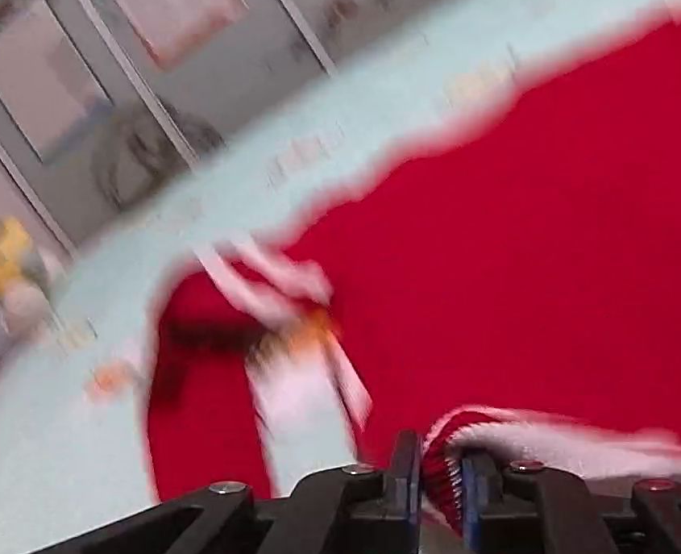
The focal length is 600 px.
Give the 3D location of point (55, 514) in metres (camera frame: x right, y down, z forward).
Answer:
(-0.261, 0.204, 0.462)

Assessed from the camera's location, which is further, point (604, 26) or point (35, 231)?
point (35, 231)

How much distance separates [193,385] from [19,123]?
7.738ft

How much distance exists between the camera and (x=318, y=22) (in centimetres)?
227.5

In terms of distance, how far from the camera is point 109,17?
2.180 m

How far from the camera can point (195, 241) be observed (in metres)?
0.910

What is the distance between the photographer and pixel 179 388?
1.506ft

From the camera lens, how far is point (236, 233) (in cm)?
80.5

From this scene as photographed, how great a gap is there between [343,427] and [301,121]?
0.983 metres

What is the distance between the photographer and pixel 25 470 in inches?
23.30

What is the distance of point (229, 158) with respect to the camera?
1358 mm

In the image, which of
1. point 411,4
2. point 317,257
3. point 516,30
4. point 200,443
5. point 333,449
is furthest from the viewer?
point 411,4

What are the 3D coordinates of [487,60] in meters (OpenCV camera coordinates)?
(0.205, -0.315, 0.808)

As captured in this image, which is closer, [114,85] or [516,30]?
[516,30]

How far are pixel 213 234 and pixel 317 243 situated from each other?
0.420 meters

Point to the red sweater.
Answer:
[645,251]

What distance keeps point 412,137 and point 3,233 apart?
1102mm

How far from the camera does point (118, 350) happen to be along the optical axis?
2.334 ft
